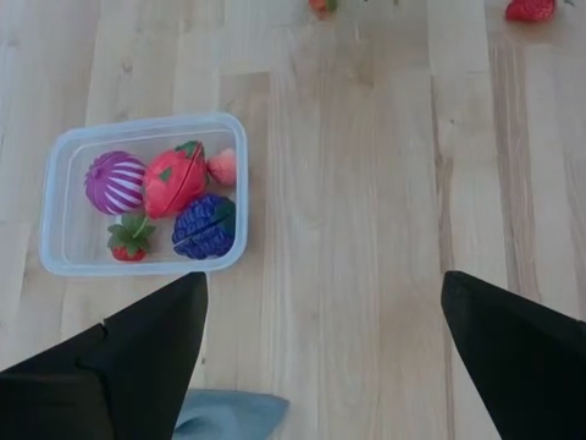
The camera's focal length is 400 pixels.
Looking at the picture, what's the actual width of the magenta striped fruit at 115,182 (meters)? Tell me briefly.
The magenta striped fruit at 115,182 is approximately 0.046 metres in width.
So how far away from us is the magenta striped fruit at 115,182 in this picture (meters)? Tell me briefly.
From the lens, the magenta striped fruit at 115,182 is about 0.325 metres away.
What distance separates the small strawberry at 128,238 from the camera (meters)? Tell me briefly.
In this image, the depth of the small strawberry at 128,238 is roughly 0.324 metres.
